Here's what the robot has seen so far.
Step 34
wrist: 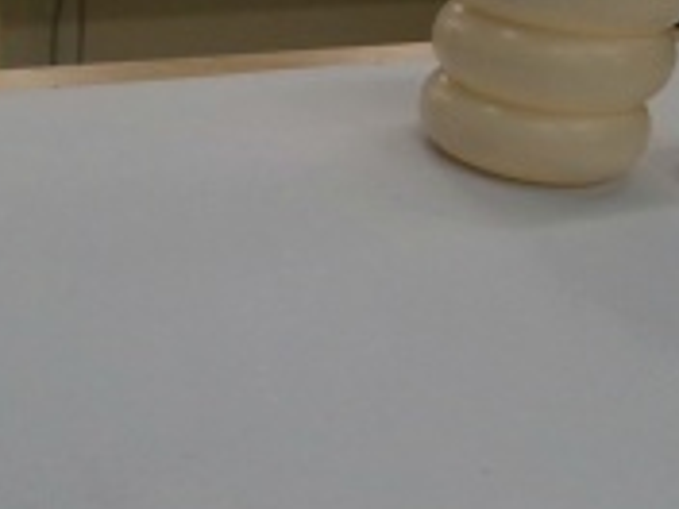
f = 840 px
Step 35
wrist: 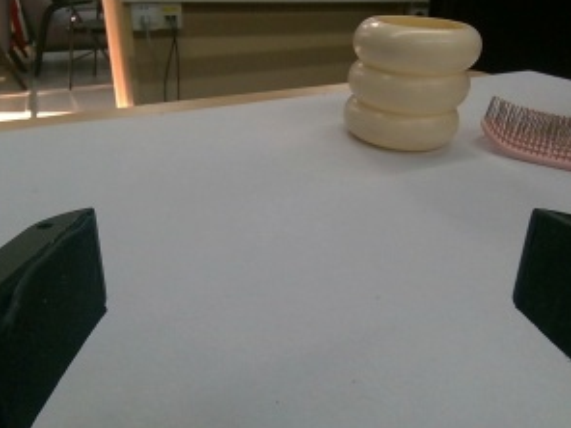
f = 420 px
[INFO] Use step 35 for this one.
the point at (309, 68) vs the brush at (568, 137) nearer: brush at (568, 137)
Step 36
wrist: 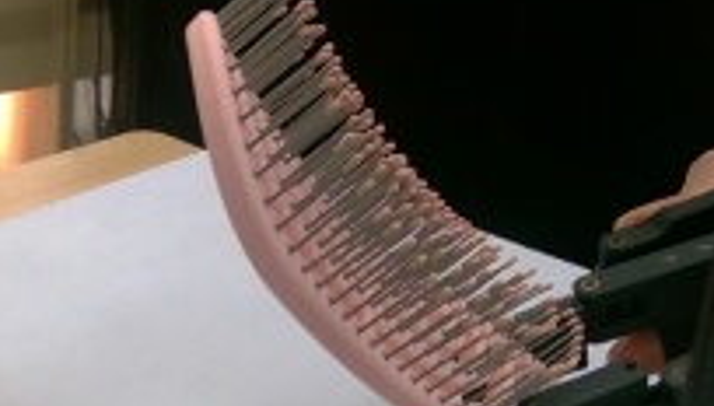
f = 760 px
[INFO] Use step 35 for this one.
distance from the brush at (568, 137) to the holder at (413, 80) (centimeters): 15.0
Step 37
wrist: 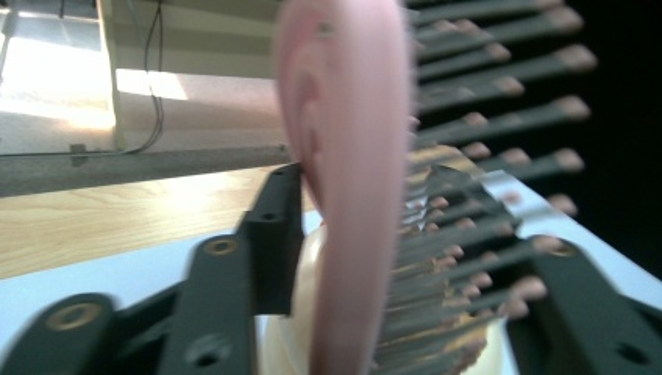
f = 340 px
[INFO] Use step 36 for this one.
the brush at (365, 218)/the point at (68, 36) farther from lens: point at (68, 36)
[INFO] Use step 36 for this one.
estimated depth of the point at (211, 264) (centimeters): 43.4
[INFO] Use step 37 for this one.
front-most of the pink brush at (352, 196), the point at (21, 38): pink brush at (352, 196)
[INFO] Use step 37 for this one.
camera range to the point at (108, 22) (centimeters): 109.9
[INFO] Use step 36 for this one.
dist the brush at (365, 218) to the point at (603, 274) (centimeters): 9.9
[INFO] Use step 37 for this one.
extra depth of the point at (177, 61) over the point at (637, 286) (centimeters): 89.8
